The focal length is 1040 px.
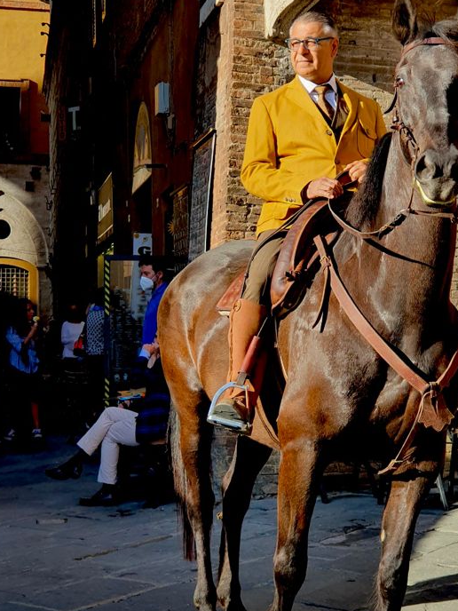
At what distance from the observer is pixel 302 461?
13.9ft

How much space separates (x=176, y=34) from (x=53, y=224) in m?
15.4

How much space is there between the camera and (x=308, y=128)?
200 inches

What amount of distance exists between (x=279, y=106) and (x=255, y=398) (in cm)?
145

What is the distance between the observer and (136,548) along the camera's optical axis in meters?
7.57

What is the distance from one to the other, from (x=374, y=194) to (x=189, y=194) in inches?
297

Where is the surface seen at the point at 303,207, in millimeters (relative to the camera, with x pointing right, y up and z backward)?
(332, 440, -4664)

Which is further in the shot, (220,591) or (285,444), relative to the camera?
(220,591)

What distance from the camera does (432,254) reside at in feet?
13.1

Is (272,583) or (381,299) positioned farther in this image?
(272,583)

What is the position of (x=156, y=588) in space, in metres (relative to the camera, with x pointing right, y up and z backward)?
(-0.43, -1.68, -6.29)

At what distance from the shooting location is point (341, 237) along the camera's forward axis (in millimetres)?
4458

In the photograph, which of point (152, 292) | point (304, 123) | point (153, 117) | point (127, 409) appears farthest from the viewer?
point (153, 117)

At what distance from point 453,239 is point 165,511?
5657 mm

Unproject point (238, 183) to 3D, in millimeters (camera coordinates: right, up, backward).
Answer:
(89, 1162, -9914)

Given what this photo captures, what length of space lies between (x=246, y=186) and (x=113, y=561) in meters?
3.10

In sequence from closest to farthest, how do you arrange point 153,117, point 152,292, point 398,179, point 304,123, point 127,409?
point 398,179
point 304,123
point 127,409
point 152,292
point 153,117

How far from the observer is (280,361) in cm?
473

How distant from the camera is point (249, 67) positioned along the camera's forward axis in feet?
32.5

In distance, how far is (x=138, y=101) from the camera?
15.9 m

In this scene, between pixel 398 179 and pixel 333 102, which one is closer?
pixel 398 179

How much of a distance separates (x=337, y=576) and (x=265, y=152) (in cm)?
279

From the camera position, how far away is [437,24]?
3.99 metres
